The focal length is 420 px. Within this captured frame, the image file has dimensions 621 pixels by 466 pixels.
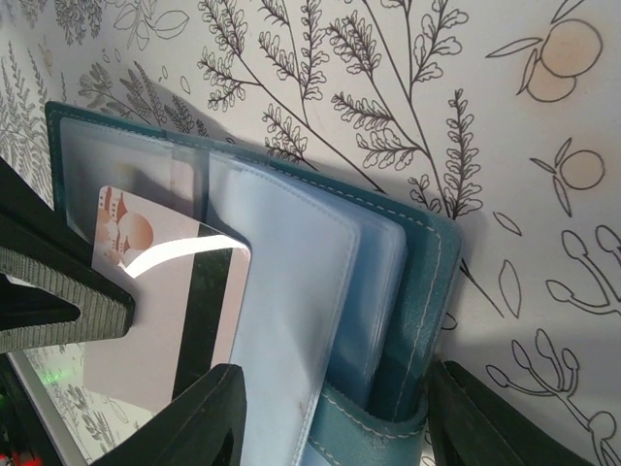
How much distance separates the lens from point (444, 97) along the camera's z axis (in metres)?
0.084

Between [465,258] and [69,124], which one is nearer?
[465,258]

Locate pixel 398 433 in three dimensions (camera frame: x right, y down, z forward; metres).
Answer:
(0.019, 0.043, 0.087)

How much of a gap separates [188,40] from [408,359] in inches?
4.63

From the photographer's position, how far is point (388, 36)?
89mm

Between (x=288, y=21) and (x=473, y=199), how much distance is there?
6.6 cm

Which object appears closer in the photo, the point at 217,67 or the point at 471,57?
the point at 471,57

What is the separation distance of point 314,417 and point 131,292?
79mm

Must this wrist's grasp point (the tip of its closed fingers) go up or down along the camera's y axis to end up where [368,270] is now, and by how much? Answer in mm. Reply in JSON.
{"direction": "up", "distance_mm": 27}

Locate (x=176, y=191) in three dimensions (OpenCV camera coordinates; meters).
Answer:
(-0.042, -0.013, 0.134)

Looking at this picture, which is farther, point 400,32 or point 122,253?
point 122,253

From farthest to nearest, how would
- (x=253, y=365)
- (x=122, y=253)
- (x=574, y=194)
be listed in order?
(x=122, y=253) > (x=253, y=365) > (x=574, y=194)

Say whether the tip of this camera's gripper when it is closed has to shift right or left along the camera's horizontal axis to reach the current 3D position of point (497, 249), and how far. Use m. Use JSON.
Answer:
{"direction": "right", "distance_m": 0.030}

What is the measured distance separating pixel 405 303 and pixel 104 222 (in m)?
0.101

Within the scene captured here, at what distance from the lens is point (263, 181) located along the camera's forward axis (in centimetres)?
10.8

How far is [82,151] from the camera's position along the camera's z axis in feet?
0.503

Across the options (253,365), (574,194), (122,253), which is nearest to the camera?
(574,194)

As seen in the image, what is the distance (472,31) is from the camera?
3.06 inches

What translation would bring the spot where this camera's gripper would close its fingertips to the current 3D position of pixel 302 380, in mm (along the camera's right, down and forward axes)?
(-9, 1, 7)

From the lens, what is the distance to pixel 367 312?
0.089 meters

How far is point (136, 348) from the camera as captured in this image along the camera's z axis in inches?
5.88

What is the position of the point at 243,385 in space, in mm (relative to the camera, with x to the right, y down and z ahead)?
(-15, 35, 96)

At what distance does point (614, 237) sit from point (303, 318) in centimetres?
6.6

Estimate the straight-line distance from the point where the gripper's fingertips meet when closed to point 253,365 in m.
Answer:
0.033

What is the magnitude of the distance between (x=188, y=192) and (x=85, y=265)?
4.5cm

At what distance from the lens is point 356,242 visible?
87 mm

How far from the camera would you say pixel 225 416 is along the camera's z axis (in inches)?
3.24
